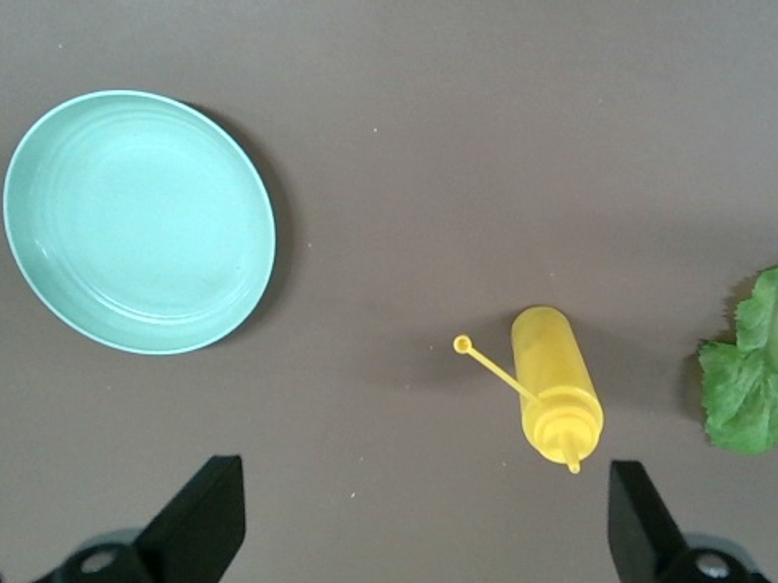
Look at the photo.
If the yellow squeeze bottle at [562, 417] were knocked directly away from the leaf, would it slide toward the right or left edge of the picture?
Answer: left
In a horizontally flipped copy of this photo, which side would the yellow squeeze bottle at [562, 417] be on compared with the leaf, right or left?
Answer: right
If the photo were rotated 180 degrees, which side would the mint-green plate at [137, 211] end up on, left or right?
Answer: right
